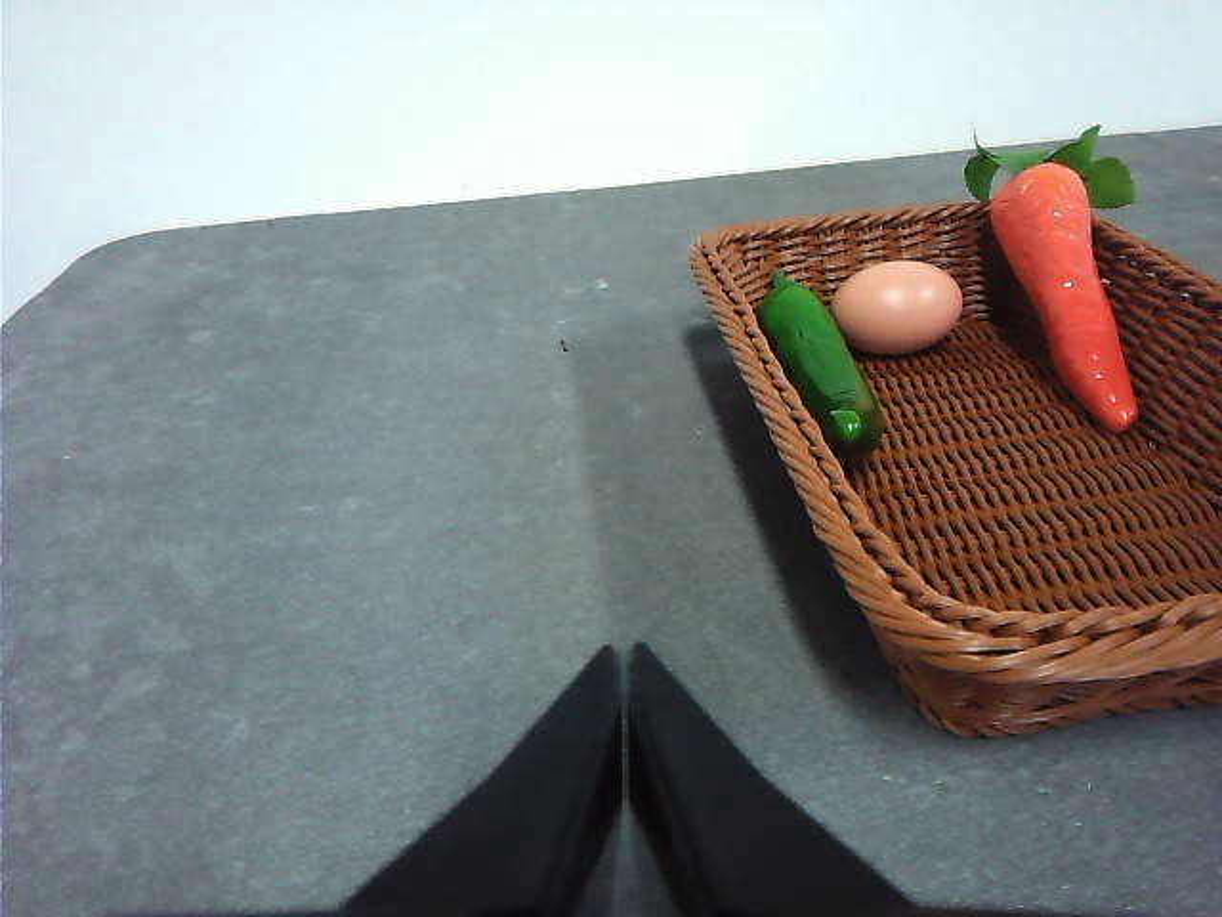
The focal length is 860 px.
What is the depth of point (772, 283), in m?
0.434
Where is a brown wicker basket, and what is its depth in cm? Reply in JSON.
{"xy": [993, 633], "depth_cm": 19.9}
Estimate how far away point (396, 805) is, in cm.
24.4
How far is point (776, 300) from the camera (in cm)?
40.5
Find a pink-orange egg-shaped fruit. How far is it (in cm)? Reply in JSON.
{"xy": [896, 308], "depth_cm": 39.5}
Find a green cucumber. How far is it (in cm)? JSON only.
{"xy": [821, 362], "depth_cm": 35.9}
